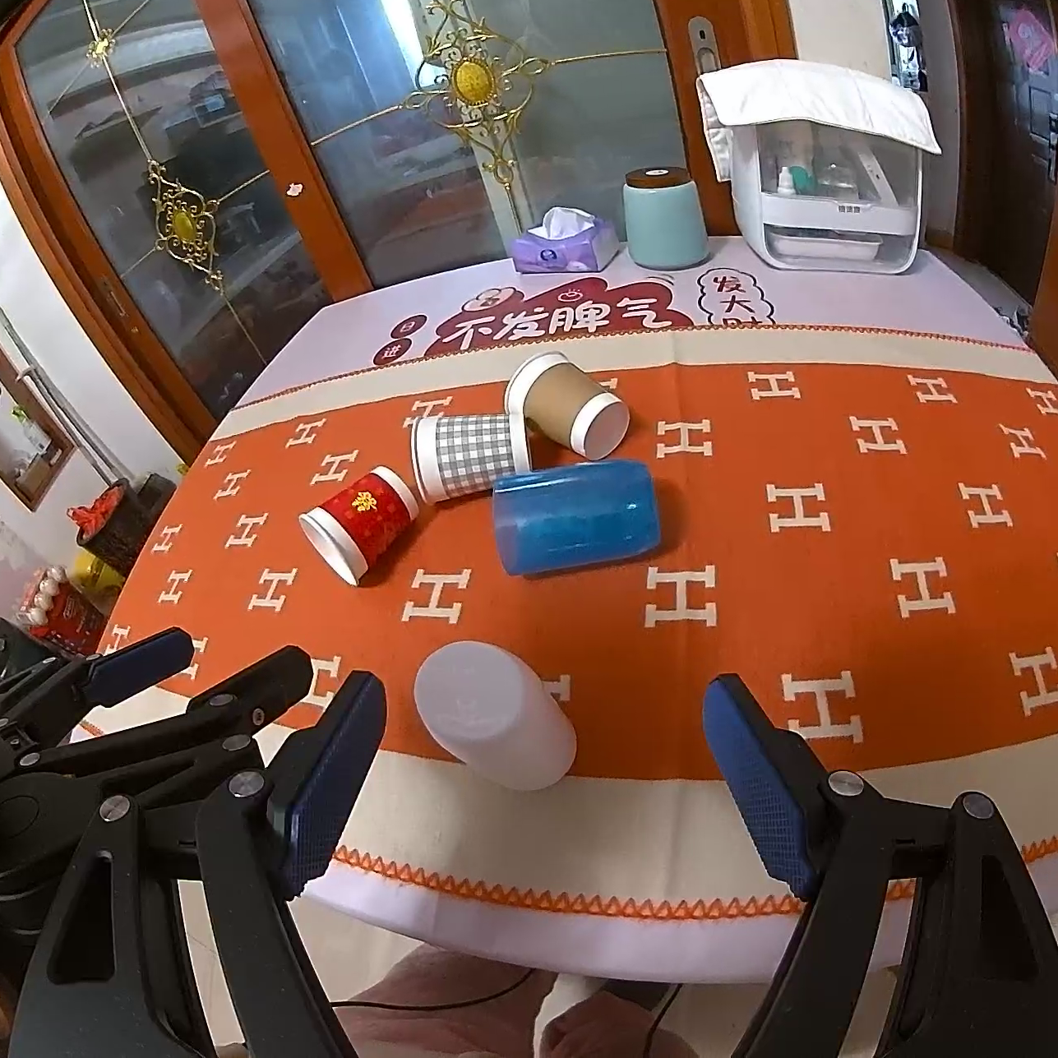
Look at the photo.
(1) Which one, the blue cup seen at x=579, y=514 or the red cup seen at x=350, y=529, is not the leftmost of the two?
A: the blue cup
B: the red cup
Solution: A
(2) If the gripper is at the image centre, which way, left or right, must it move in the image to get away from the red cup seen at x=350, y=529?
A: right
B: left
Solution: A
